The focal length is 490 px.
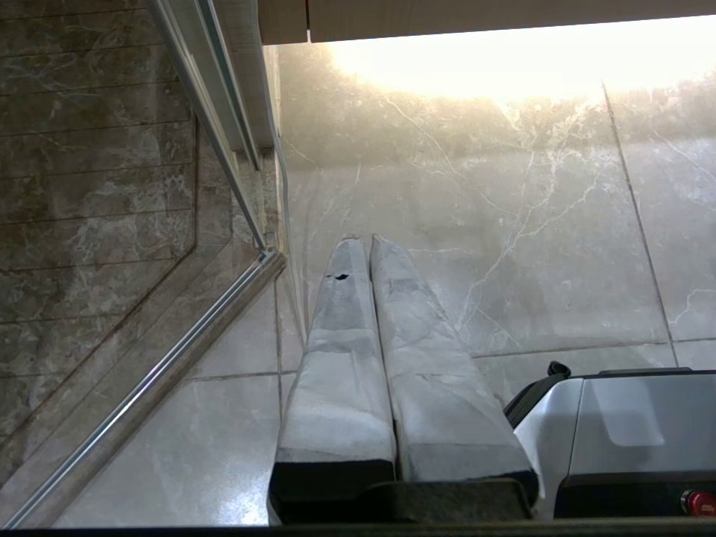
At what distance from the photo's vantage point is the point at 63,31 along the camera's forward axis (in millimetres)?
793

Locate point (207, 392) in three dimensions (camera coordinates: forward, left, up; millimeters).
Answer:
(658, 209, -171)

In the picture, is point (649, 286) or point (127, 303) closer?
point (127, 303)

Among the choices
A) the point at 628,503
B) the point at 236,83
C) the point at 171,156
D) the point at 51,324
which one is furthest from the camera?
the point at 171,156

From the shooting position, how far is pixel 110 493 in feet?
2.000

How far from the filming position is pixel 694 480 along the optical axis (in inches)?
17.91

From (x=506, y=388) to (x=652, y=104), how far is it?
534 millimetres

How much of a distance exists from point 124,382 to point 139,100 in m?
0.444

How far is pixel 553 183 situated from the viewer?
78.5 cm

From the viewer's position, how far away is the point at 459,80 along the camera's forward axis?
2.708 feet

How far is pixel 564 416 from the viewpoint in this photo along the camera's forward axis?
0.464 m

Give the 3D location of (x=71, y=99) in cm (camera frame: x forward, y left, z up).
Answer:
(75.6, 46.2, 27.1)

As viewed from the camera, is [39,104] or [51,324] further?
[39,104]

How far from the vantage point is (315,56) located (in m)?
0.816

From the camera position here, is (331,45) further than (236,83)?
Yes

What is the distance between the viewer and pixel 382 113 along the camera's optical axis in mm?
799

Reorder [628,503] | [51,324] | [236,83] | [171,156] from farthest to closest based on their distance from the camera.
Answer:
[171,156] → [51,324] → [236,83] → [628,503]

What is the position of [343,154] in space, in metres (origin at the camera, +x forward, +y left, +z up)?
(0.775, 0.026, 0.179)

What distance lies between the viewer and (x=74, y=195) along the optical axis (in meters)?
0.707

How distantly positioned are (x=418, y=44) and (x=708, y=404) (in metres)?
0.595

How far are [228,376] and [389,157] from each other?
1.352 feet

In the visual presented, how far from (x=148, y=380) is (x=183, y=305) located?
110 millimetres

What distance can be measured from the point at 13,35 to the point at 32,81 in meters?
0.105
